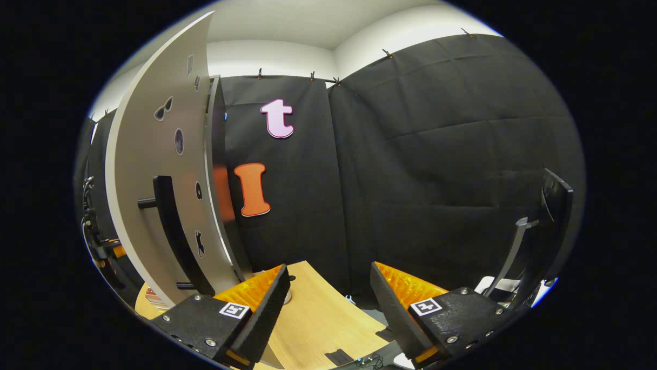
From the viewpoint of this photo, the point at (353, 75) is 101.5 centimeters away.
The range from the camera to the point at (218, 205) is 36.9 centimeters.
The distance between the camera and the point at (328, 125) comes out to 115.7 centimeters.
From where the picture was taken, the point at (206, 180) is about 35.2 centimeters away.
